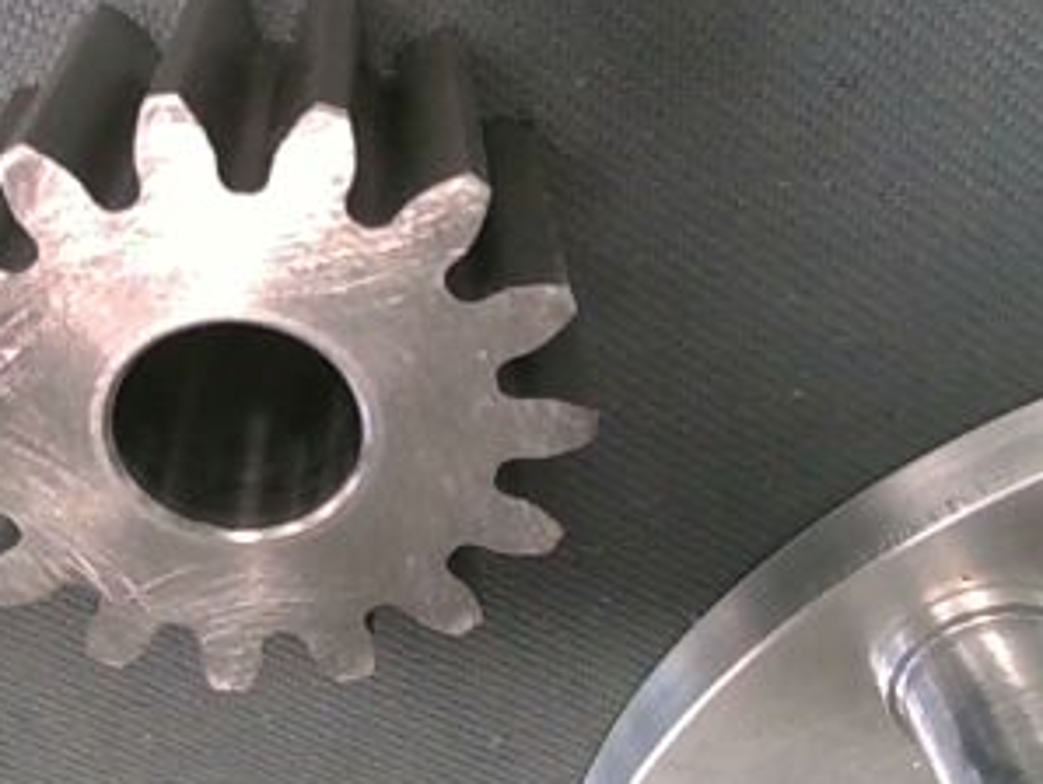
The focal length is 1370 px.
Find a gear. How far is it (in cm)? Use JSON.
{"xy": [236, 278], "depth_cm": 7.5}
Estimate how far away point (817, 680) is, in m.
0.111
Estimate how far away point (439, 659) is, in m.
0.121
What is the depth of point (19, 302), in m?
0.076
